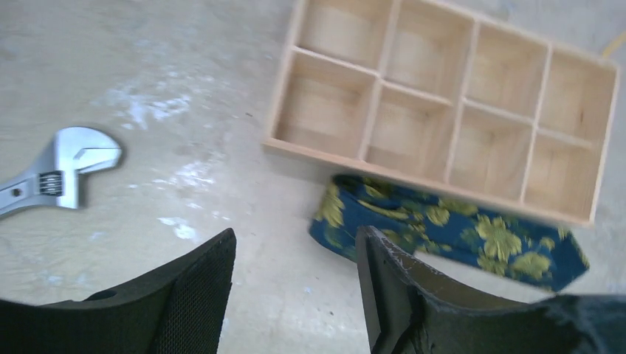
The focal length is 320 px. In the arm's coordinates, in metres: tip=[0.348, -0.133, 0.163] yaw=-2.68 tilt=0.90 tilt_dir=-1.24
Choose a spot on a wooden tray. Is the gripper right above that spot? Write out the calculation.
Wooden tray: pixel (429, 99)
Spot straight below the gripper: (283, 216)
Offset right in the image ~ 0.128 m
Offset up in the image ~ 0.107 m
Image right, in the arm's axes = (cos(yaw), sin(yaw)) = (cos(-2.68), sin(-2.68)) = (-0.895, -0.445)
Image up, in the arm's axes = (-sin(yaw), cos(yaw)) = (0.445, -0.895)
Move = offset right * image right + offset up * image up = 0.128 * (-0.895, -0.445) + 0.107 * (0.445, -0.895) = (-0.067, -0.153) m
Target = tip + move = (0.348, -0.133) + (-0.067, -0.153) = (0.281, -0.286) m
Length of the move = sqrt((-0.067)**2 + (-0.153)**2) = 0.167 m
Lined up (within 0.02 m)? 0.167 >= 0.02, so no
